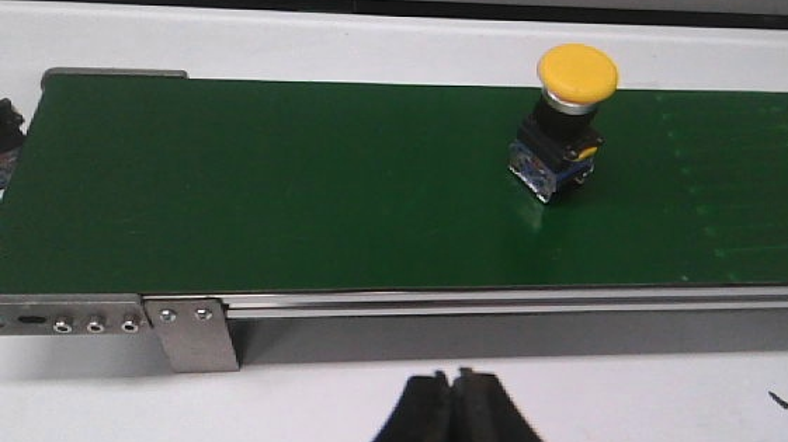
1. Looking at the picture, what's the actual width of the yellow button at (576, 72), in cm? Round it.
about 4cm
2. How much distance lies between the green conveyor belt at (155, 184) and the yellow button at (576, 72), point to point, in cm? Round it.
about 21cm
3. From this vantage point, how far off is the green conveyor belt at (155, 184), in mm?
about 349mm
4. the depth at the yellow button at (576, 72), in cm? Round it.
about 31cm
